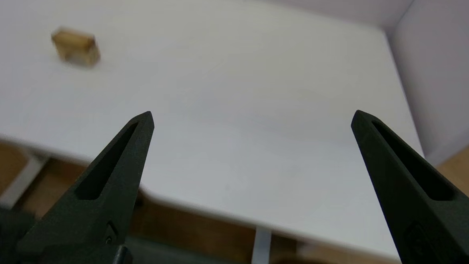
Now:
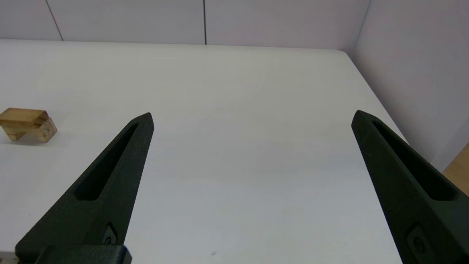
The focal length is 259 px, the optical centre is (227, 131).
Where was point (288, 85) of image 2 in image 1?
[318, 55]
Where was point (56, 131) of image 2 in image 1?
[100, 58]
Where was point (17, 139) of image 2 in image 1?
[67, 59]
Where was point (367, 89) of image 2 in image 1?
[392, 75]
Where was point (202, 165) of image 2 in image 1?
[225, 114]
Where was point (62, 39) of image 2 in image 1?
out of view
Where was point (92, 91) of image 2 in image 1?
[133, 26]
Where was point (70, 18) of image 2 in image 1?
out of view
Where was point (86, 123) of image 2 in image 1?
[126, 57]
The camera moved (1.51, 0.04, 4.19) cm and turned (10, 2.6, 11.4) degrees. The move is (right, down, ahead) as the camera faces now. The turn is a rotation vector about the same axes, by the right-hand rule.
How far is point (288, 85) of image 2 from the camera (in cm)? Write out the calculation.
Same point in image 1: (318, 55)
Lens distortion: small
Corrected for the turn = (318, 55) rotated by (-10, -2.6, -11.4) degrees = (290, 88)
Disparity in y = 88 - 85 = 3 px, too small to triangulate
Depth ≈ 50.5 cm
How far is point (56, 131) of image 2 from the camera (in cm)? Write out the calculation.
Same point in image 1: (100, 58)
Lens distortion: small
Corrected for the turn = (100, 58) rotated by (-10, -2.6, -11.4) degrees = (81, 131)
Disparity in x = 81 - 56 = 25 px
Pixels from centre = 81 - 227 = -146 px
Depth = (focal length * move right - pixels from centre * move ahead) / disparity = (259 * 1.51 - (-146) * 4.19) / 25 = (391.09 - (-611.74)) / 25 = 1002.83 / 25 = 40.1 cm
